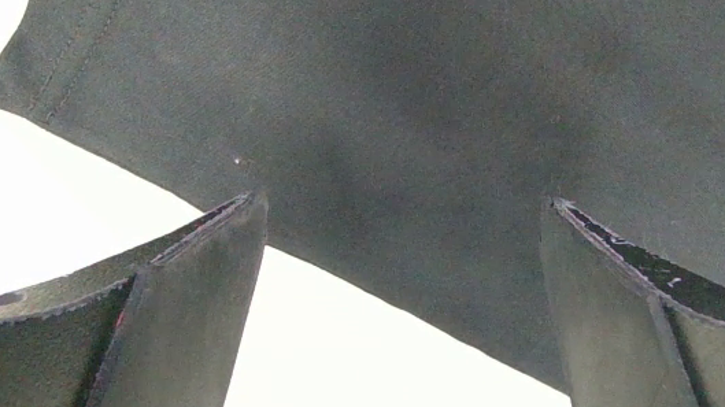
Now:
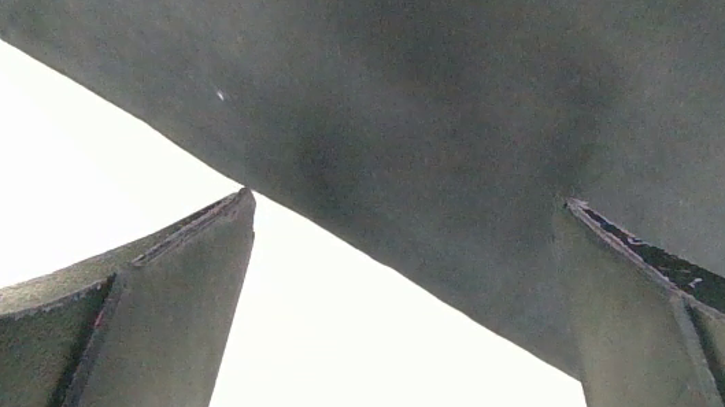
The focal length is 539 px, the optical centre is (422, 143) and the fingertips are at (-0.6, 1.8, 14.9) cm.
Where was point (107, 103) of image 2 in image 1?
[135, 177]
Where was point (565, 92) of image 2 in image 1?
[547, 130]
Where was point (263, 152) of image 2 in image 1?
[277, 209]
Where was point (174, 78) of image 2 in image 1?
[195, 150]
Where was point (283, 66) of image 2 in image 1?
[292, 130]
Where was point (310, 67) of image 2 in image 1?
[316, 130]
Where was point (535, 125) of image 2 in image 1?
[525, 161]
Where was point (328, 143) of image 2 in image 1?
[337, 196]
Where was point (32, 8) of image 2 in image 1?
[71, 101]
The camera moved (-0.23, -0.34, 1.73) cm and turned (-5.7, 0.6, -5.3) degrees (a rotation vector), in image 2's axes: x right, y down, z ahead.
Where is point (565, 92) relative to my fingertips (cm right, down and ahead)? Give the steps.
In image 1: (547, 130)
Lens distortion: small
Without the rotation = (547, 130) rotated by (5.7, -0.6, 5.3) degrees = (545, 88)
Disparity in x = 545 - 565 = -20 px
Pixels from centre = 545 - 422 = 123 px
Depth = (focal length · move right - pixels from centre · move ahead) / disparity = (539 · (-0.23) - 123 · 1.73) / (-20) = (-123.97 - 212.79) / (-20) = -336.76 / (-20) = 16.8 cm
Right of the camera = (x - centre x) · depth / focal length = (565 - 422) · 16.8 / 539 = 4.5 cm
Down from the camera = (y - centre y) · depth / focal length = (92 - 143) · 16.8 / 539 = -1.6 cm
From the fingertips = (right, down, depth) - fingertips = (4.5, -1.6, 16.8) - (-0.6, 1.8, 14.9) = (5.1, -3.4, 1.9) cm
Between the fingers? no
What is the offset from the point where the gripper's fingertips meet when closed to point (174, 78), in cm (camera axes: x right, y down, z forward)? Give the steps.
In image 1: (195, 150)
Lens distortion: small
Without the rotation = (195, 150) rotated by (5.7, -0.6, 5.3) degrees = (190, 75)
Disparity in x = 190 - 174 = 16 px
Pixels from centre = 190 - 422 = -232 px
Depth = (focal length · move right - pixels from centre · move ahead) / disparity = (539 · (-0.23) - (-232) · 1.73) / 16 = (-123.97 - (-401.36)) / 16 = 277.39 / 16 = 17.3 cm
Right of the camera = (x - centre x) · depth / focal length = (174 - 422) · 17.3 / 539 = -8.0 cm
Down from the camera = (y - centre y) · depth / focal length = (78 - 143) · 17.3 / 539 = -2.1 cm
From the fingertips = (right, down, depth) - fingertips = (-8.0, -2.1, 17.3) - (-0.6, 1.8, 14.9) = (-7.4, -3.9, 2.4) cm
Between the fingers? no
